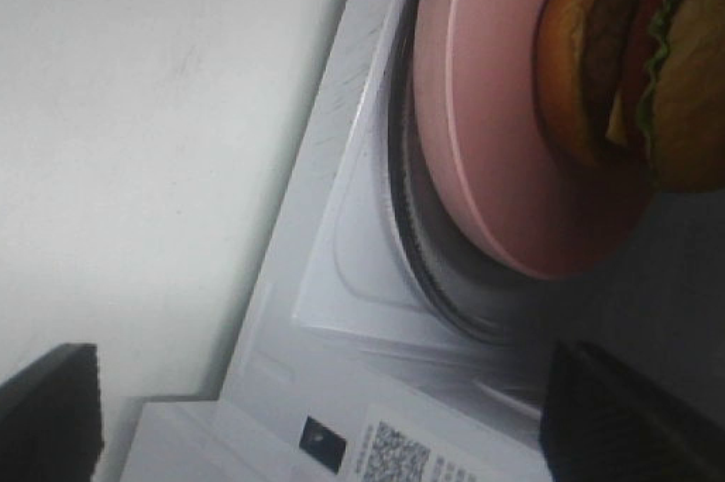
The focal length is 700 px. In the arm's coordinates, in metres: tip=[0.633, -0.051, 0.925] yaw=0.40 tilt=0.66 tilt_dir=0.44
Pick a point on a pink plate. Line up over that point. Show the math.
Pink plate: pixel (546, 216)
Going straight down, the gripper lands at: (13, 171)
Error right in the picture ≈ 0.216 m
Error up in the picture ≈ -0.041 m
Picture right, in the arm's axes = (cos(yaw), sin(yaw)) = (cos(0.40), sin(0.40)) = (0.921, 0.389)
Picture up, in the arm's axes = (-sin(yaw), cos(yaw)) = (-0.389, 0.921)
Move = error right * picture right + error up * picture up = 0.216 * (0.921, 0.389) + (-0.041) * (-0.389, 0.921) = (0.215, 0.046) m
New position = tip + move = (0.633, -0.051) + (0.215, 0.046) = (0.848, -0.005) m
Length of the move = sqrt(0.215^2 + 0.046^2) = 0.220 m
Lined up before moving (within 0.02 m)? 0.220 >= 0.02, so no
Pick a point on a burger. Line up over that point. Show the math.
Burger: pixel (656, 34)
Going straight down, the gripper lands at: (13, 171)
Error right in the picture ≈ 0.224 m
Error up in the picture ≈ 0.044 m
Picture right, in the arm's axes = (cos(yaw), sin(yaw)) = (cos(0.40), sin(0.40)) = (0.921, 0.389)
Picture up, in the arm's axes = (-sin(yaw), cos(yaw)) = (-0.389, 0.921)
Move = error right * picture right + error up * picture up = 0.224 * (0.921, 0.389) + 0.044 * (-0.389, 0.921) = (0.189, 0.128) m
New position = tip + move = (0.633, -0.051) + (0.189, 0.128) = (0.822, 0.077) m
Length of the move = sqrt(0.189^2 + 0.128^2) = 0.228 m
Lined up before moving (within 0.02 m)? 0.228 >= 0.02, so no
